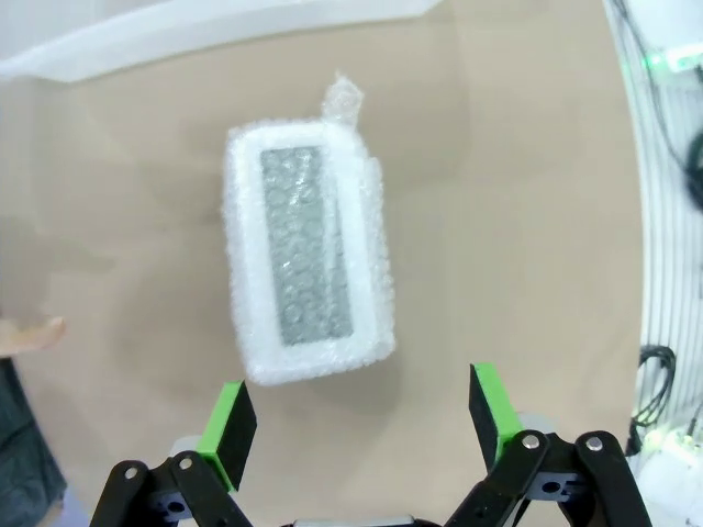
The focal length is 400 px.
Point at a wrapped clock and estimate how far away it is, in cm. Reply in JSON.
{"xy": [309, 258], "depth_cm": 21.5}
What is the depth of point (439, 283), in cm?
29.3
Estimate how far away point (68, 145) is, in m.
0.237
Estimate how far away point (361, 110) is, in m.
0.265
